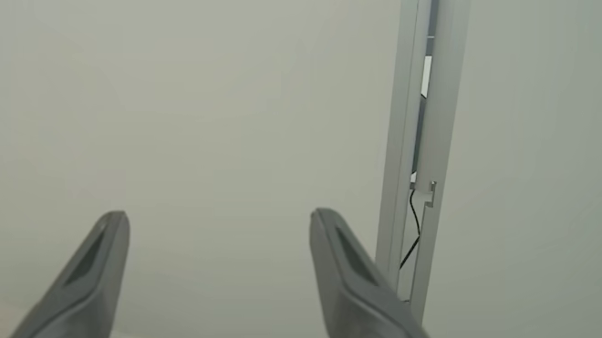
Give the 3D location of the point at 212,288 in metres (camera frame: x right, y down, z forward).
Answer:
(-0.134, 0.183, 0.668)

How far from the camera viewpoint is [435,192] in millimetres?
607

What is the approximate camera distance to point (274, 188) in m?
0.628

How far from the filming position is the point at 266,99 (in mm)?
611

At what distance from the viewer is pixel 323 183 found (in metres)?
0.616

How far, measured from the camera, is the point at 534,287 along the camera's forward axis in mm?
601

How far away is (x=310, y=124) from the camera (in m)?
0.607

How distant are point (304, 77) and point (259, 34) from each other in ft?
0.273

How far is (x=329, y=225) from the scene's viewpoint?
0.100m

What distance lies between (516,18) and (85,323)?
59.0cm

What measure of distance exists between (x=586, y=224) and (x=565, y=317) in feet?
0.388

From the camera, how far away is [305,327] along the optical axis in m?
0.654

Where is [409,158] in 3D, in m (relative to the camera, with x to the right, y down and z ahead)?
(0.133, -0.013, 0.602)

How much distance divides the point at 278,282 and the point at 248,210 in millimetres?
114

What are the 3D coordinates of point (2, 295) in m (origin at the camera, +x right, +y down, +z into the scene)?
(-0.553, 0.237, 0.740)

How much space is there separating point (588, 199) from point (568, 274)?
92 mm

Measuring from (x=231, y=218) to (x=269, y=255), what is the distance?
7.7 centimetres

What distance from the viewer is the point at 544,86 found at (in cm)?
56.2
